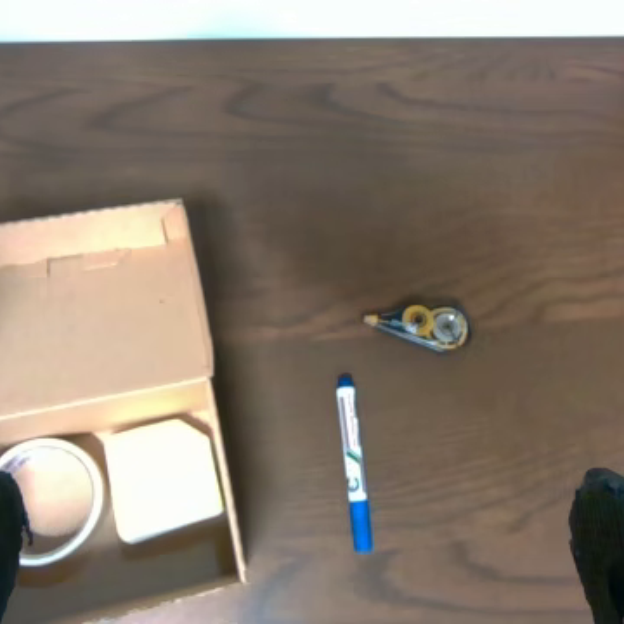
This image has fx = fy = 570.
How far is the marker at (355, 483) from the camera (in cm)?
46.4
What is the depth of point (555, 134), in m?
0.613
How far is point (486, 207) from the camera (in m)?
0.571
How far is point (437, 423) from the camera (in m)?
0.491
